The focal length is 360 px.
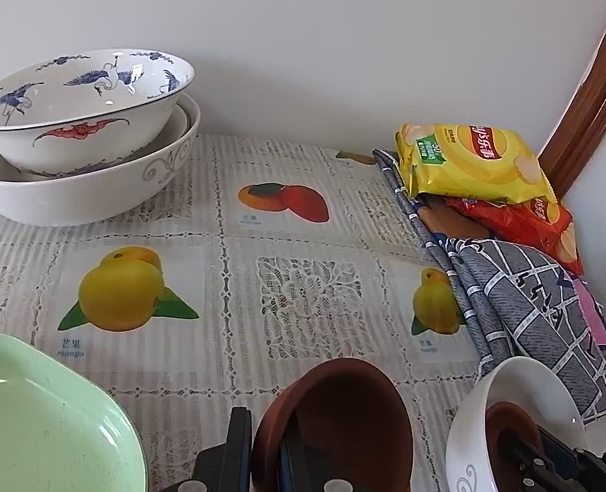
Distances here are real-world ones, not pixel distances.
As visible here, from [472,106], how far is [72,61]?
1.626 feet

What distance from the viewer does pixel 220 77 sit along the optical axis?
36.4 centimetres

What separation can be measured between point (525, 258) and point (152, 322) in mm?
340

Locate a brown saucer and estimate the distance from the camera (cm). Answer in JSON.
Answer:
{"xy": [344, 435], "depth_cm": 12.9}

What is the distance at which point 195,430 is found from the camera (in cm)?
16.8

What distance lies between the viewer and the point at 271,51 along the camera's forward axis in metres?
0.359

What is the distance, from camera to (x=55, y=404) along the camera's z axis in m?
0.136

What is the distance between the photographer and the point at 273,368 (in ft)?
0.686

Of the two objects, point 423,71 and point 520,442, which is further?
point 423,71

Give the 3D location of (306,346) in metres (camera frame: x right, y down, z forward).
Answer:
(0.003, 0.065, 0.227)

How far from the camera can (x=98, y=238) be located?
0.238 meters

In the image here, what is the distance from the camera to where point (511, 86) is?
0.449m

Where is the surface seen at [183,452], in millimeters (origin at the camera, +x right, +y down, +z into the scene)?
(-60, 104, 156)

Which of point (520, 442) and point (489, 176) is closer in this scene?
point (520, 442)

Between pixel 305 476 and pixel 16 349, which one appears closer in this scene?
pixel 305 476

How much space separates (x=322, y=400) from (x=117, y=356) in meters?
0.128

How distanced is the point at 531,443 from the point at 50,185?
342 mm

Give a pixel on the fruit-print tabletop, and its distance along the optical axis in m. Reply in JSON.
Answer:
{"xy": [208, 223], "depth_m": 0.280}

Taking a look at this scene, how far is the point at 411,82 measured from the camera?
1.387 ft
